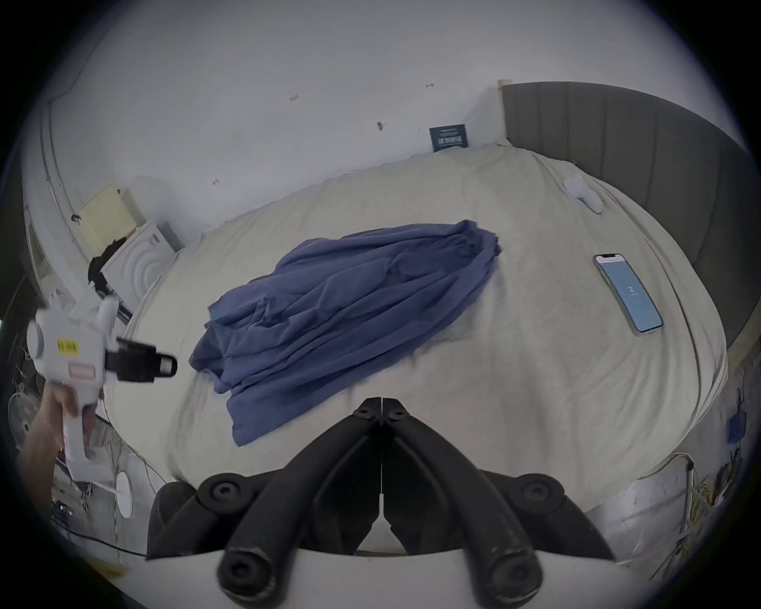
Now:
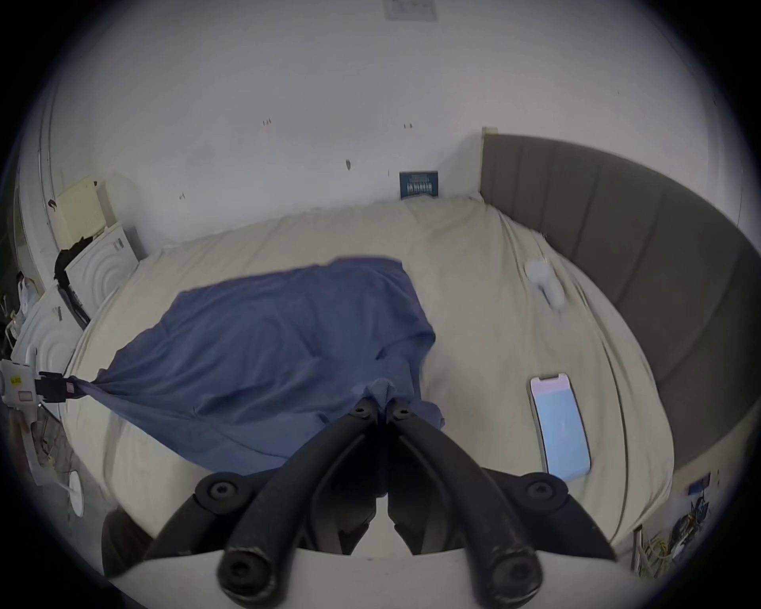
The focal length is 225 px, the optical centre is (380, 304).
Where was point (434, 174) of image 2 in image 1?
[461, 127]
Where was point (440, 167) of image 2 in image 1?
[466, 120]
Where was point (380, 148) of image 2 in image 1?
[406, 108]
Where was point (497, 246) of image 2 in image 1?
[536, 172]
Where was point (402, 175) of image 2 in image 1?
[432, 130]
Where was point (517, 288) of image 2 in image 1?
[562, 199]
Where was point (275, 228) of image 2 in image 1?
[320, 189]
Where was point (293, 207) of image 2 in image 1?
[330, 173]
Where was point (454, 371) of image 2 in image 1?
[533, 251]
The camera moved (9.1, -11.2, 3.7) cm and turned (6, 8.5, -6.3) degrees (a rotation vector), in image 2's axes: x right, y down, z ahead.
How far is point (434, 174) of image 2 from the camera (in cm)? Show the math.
Same point in image 1: (461, 127)
Lens distortion: too large to triangulate
Estimated depth ≈ 90.1 cm
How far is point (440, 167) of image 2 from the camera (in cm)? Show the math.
Same point in image 1: (466, 120)
Lens distortion: too large to triangulate
Estimated depth ≈ 88.0 cm
